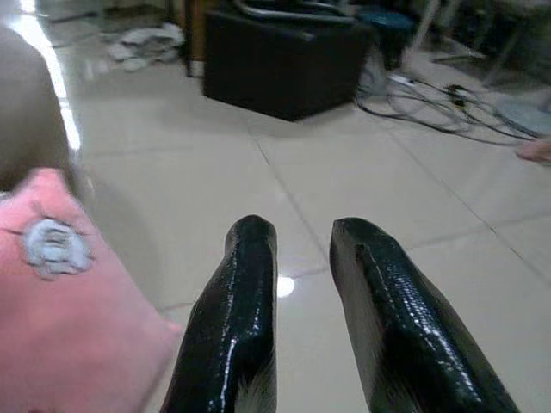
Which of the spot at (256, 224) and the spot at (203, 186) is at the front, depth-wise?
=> spot at (256, 224)
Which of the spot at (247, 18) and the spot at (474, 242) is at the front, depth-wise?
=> spot at (474, 242)
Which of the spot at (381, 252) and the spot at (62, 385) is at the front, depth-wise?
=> spot at (381, 252)
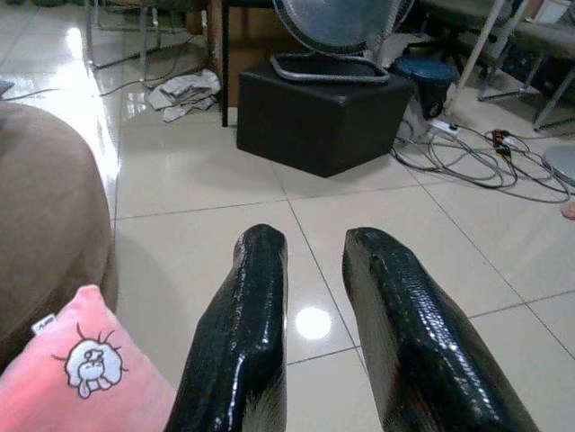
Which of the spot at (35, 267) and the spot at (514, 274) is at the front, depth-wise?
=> spot at (35, 267)
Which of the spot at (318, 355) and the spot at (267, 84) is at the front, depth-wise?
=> spot at (318, 355)
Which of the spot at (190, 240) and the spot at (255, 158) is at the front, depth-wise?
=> spot at (190, 240)
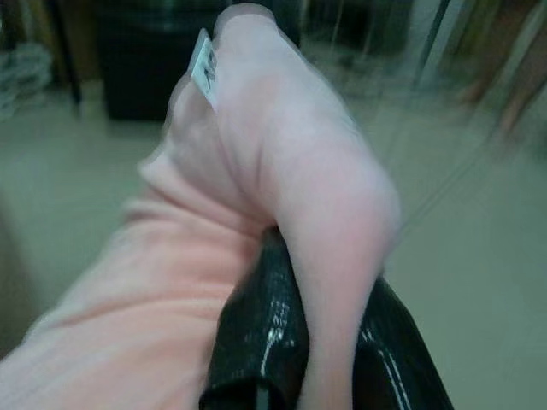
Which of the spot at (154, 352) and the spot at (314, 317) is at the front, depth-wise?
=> spot at (314, 317)
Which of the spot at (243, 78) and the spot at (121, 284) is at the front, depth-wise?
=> spot at (121, 284)
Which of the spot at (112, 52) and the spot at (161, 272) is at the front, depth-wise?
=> spot at (161, 272)
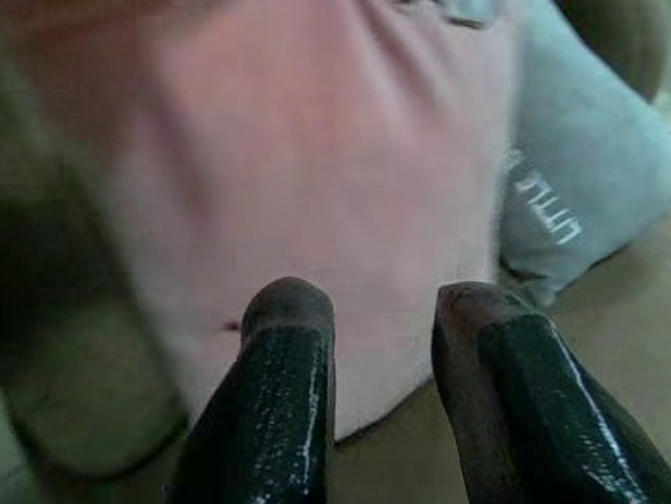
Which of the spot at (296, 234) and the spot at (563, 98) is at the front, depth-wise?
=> spot at (296, 234)
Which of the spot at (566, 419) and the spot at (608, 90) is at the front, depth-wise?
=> spot at (566, 419)
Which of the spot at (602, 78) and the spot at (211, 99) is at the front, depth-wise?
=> spot at (211, 99)
